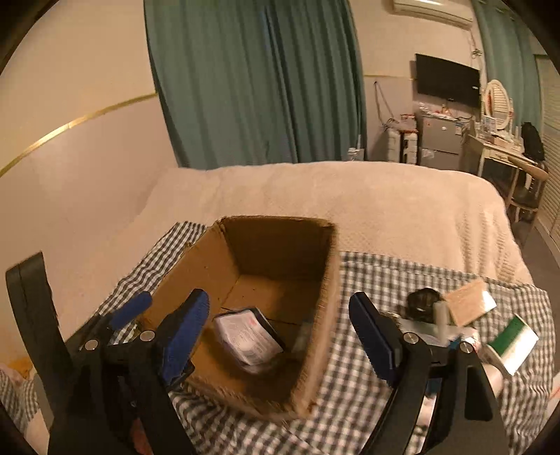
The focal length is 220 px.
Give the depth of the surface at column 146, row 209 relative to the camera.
0.752 metres
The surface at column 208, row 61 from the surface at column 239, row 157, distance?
0.796 metres
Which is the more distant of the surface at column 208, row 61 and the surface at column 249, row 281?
the surface at column 208, row 61
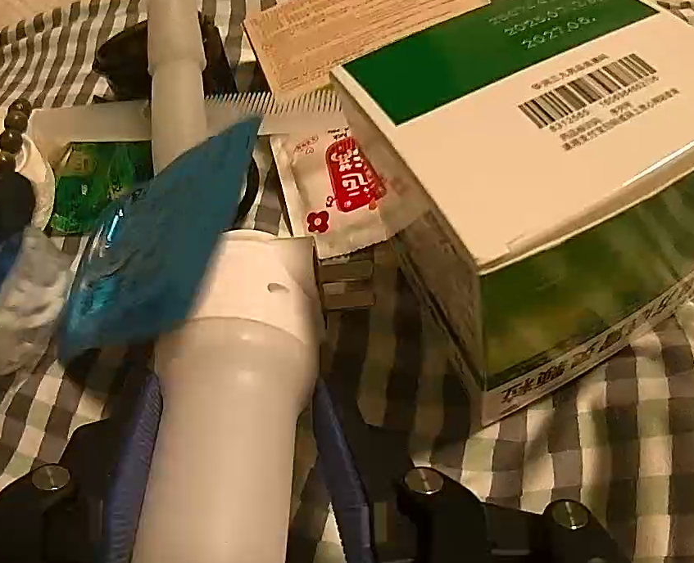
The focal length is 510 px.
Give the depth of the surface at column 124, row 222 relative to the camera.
0.147 metres
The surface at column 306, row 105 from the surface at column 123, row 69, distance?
0.087 metres
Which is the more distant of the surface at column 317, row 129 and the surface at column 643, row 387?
the surface at column 317, row 129
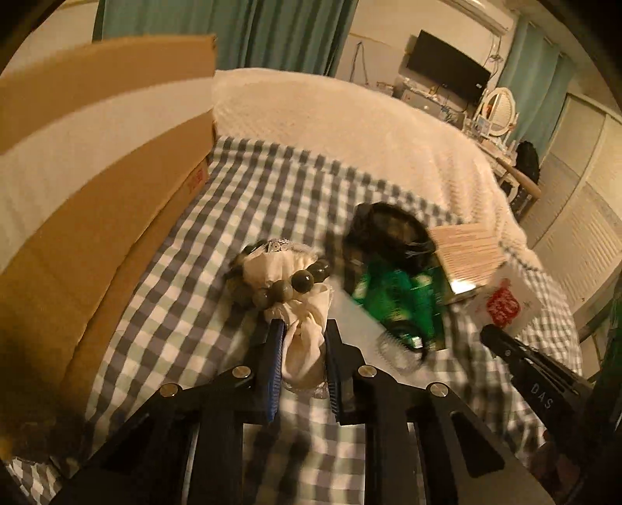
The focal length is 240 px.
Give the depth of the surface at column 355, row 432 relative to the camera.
0.111 metres
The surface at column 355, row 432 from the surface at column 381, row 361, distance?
0.051 metres
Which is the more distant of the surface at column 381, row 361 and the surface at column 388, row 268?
the surface at column 388, row 268
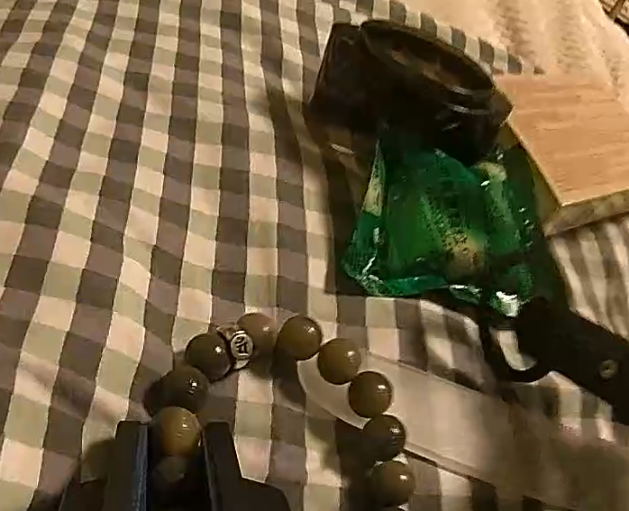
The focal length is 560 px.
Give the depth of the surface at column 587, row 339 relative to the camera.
0.139 metres
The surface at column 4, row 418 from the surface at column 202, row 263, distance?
0.073 metres
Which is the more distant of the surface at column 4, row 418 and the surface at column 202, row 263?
the surface at column 202, row 263
